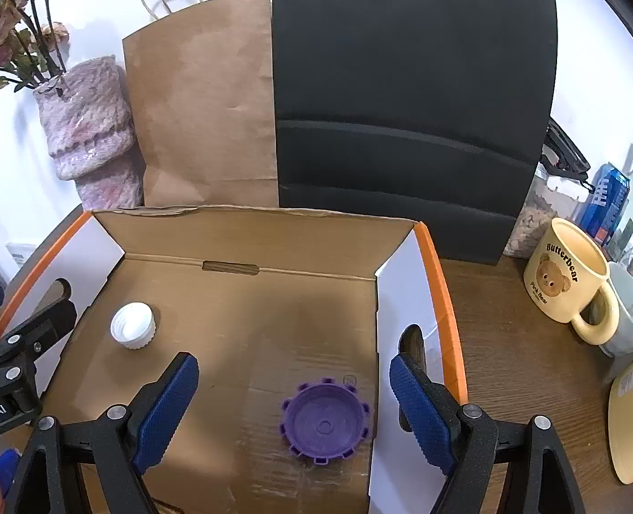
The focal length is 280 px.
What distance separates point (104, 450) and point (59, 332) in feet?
0.293

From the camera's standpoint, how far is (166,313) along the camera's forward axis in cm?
21.1

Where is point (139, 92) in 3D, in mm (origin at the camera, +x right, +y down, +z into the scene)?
(-212, -211, 248)

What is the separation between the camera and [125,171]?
30.6 cm

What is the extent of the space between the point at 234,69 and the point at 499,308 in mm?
349

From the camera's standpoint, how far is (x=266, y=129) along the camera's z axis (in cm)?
25.8

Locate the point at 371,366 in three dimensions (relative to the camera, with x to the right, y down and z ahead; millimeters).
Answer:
(40, 77, 185)

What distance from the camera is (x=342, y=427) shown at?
0.139m

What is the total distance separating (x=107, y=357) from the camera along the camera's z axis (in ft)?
0.564

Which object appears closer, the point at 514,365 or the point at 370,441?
the point at 370,441

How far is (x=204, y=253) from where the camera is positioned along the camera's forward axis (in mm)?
249

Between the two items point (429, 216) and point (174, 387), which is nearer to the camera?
point (174, 387)

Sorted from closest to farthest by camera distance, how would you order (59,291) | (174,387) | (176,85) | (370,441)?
(174,387) < (370,441) < (59,291) < (176,85)

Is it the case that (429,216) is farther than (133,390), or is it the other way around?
(429,216)

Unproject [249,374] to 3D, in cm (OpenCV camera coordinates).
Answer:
(-4.6, 8.2, 17.8)

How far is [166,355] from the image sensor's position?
182 millimetres

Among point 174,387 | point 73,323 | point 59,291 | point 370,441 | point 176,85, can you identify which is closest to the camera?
point 174,387

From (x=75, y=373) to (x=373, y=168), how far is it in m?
0.320

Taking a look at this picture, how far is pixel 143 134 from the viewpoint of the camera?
28.4 cm

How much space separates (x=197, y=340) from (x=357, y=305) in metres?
0.132

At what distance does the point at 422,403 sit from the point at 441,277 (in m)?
0.094

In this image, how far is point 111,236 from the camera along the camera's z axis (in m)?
0.245

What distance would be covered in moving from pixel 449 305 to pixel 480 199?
15.1cm
